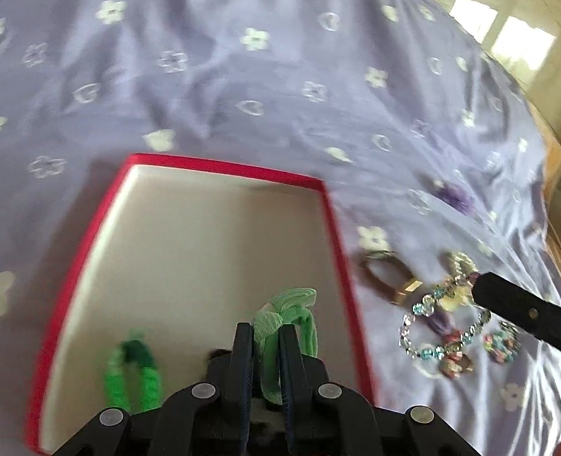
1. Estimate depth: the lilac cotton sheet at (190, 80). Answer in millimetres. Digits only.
407
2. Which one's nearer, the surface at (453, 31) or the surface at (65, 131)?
surface at (65, 131)
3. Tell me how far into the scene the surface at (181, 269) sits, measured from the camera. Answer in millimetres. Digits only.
234
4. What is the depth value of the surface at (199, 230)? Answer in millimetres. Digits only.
269
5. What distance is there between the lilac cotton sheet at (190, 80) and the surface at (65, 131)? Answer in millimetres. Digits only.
200
